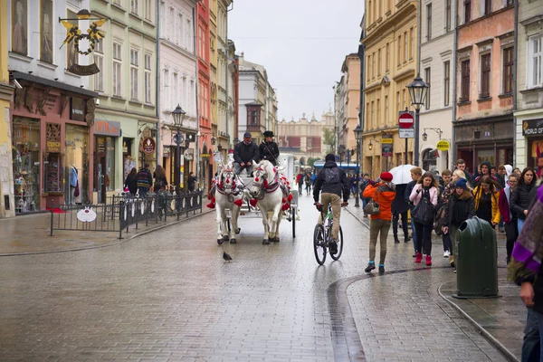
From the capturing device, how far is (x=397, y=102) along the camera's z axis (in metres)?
54.3

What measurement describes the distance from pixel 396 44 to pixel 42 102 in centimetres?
2997

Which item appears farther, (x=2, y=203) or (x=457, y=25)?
(x=457, y=25)

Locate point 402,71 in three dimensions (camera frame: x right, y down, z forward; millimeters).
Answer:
(7825, -6526, 51531)

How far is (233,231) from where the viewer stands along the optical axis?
19.4 m

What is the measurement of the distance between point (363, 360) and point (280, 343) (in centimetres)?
94

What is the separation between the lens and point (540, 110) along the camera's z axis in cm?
3003

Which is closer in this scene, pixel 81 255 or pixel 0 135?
pixel 81 255

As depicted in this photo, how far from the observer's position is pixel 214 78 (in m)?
68.1

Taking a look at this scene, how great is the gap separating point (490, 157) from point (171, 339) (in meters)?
29.1

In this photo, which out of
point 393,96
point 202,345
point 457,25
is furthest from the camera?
point 393,96

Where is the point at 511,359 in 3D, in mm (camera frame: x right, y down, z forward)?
(2052, 1527, 7355)

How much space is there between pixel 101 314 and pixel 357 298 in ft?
11.2

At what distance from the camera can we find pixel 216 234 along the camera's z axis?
67.6ft

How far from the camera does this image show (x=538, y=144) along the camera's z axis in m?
30.6

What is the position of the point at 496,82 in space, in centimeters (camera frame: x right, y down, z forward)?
(909, -397, 3481)

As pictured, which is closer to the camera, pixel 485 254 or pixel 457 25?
pixel 485 254

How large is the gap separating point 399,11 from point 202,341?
150 ft

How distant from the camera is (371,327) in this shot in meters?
9.02

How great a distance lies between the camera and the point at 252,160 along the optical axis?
1948 centimetres

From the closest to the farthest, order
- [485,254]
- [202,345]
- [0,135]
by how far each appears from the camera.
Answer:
1. [202,345]
2. [485,254]
3. [0,135]

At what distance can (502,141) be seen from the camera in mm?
33875

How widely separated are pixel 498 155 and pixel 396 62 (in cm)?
2068
